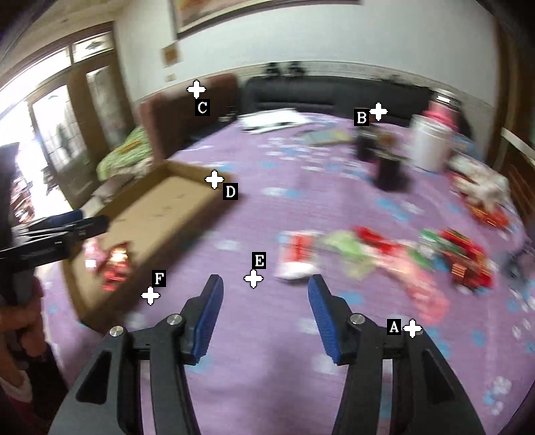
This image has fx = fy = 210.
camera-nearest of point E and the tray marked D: Point E.
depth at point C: 123.6 centimetres.
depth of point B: 107.0 centimetres.
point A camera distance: 6.1 centimetres.
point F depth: 20.6 centimetres.
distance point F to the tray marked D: 21.1 centimetres.
